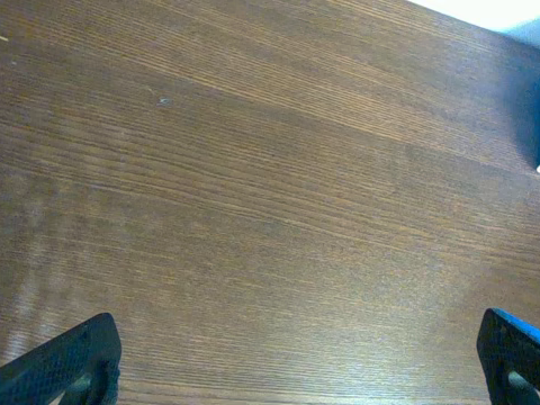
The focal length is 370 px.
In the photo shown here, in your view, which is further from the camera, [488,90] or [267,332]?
[488,90]

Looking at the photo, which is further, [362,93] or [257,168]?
[362,93]

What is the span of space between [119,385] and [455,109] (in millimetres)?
394

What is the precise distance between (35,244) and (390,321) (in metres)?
0.303

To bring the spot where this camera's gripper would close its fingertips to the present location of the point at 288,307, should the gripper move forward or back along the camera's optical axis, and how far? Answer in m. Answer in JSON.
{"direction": "forward", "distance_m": 0.221}

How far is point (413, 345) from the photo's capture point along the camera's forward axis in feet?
1.080

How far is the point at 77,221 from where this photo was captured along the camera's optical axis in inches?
11.80

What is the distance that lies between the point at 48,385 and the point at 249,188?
254 millimetres

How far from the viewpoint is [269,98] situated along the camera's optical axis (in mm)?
333

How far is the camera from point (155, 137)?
1.033 ft

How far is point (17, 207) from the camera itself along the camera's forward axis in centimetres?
29.5

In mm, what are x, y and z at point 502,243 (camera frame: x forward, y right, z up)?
(353, 238, -42)

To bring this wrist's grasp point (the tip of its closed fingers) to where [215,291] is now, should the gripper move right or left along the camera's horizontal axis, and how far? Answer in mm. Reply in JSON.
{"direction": "left", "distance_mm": 52}

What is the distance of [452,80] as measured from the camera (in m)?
0.363

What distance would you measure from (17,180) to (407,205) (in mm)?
330

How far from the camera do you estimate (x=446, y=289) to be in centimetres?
33.9

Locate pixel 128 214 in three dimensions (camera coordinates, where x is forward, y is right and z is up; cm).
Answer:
(30.6, -11.3, -1.0)

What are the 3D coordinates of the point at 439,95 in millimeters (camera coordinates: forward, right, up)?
(359, 173, 110)

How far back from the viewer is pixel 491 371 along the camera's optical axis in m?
0.085

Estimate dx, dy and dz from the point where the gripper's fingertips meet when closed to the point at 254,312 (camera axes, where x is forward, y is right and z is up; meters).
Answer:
(0.217, -0.020, -0.059)

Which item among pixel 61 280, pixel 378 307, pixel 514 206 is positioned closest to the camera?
pixel 61 280

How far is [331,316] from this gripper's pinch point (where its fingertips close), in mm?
240

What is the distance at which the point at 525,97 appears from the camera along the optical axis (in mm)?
374

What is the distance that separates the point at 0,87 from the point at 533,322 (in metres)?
0.528

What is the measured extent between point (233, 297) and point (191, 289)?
0.114 feet

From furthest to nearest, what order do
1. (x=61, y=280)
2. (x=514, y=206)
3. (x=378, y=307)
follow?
(x=514, y=206) → (x=378, y=307) → (x=61, y=280)
